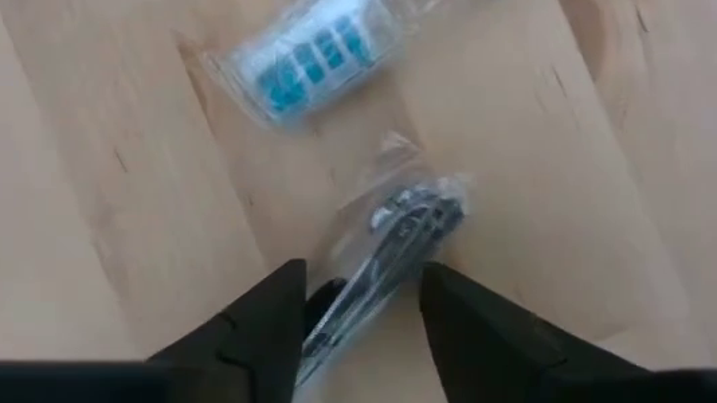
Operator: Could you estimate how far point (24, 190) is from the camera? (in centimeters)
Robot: 10.7 cm.
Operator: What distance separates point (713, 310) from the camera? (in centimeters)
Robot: 9.6 cm.
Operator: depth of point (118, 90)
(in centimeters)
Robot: 10.4 cm.
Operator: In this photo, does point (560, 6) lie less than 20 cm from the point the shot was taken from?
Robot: Yes.
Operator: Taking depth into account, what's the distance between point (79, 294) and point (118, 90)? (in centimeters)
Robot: 5.3 cm.
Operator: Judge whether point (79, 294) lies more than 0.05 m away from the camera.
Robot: Yes.
